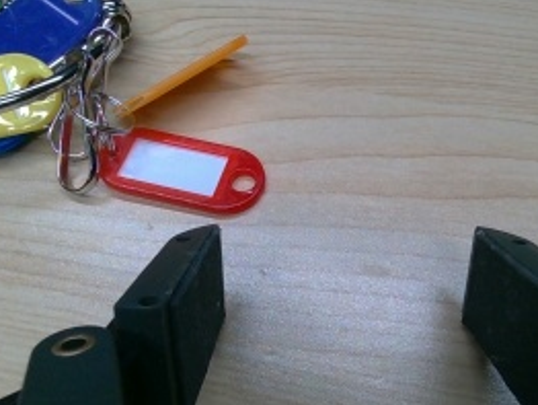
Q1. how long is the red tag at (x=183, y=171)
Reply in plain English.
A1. Somewhere around 47 mm.

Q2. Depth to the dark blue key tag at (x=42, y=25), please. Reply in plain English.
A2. It's about 133 mm away.

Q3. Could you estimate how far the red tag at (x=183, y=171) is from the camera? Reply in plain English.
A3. I'd estimate 126 mm.

